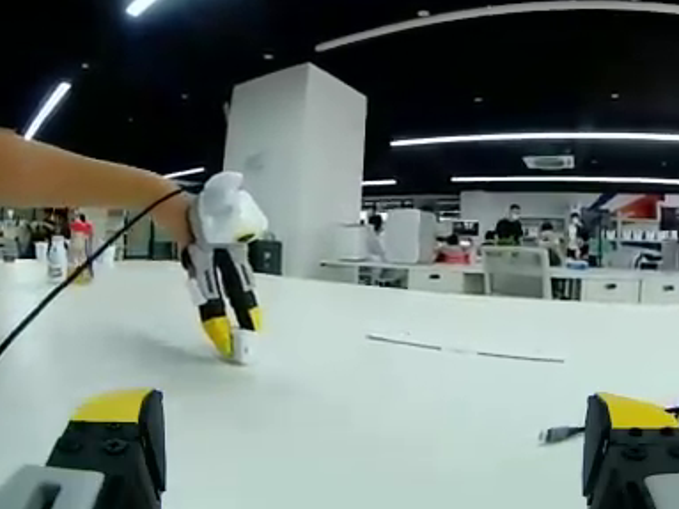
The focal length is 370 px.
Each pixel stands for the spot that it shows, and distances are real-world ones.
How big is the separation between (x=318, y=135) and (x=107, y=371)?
11.034ft

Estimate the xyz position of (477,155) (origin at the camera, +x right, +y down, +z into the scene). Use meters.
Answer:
(1.894, -1.367, 4.784)

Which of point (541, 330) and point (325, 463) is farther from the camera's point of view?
point (541, 330)

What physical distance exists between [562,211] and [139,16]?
560.7 cm

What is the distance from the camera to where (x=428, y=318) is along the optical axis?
736 mm

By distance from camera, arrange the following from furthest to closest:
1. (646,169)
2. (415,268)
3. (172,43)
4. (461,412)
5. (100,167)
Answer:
(646,169) > (172,43) > (415,268) > (100,167) > (461,412)

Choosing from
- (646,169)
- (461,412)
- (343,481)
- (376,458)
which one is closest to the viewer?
(343,481)

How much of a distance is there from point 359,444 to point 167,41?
12.484ft

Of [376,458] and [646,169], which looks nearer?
[376,458]

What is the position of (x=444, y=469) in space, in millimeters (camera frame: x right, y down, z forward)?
(67, 146, 215)

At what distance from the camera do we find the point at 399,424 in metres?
0.287

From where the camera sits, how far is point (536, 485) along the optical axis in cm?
18.0

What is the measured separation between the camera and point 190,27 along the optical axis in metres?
2.727

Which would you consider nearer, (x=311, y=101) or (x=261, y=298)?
(x=261, y=298)

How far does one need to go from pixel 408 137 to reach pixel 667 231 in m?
4.029

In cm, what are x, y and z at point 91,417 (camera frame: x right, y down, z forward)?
(-7.3, 4.8, 8.4)

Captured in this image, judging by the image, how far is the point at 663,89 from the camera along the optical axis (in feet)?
8.419

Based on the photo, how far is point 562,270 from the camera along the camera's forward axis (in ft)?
7.160

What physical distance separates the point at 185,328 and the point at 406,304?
53.3 cm

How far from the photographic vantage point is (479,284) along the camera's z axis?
7.886 ft

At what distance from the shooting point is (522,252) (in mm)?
1946

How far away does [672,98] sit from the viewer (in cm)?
264.9

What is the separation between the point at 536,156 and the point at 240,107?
385.3cm
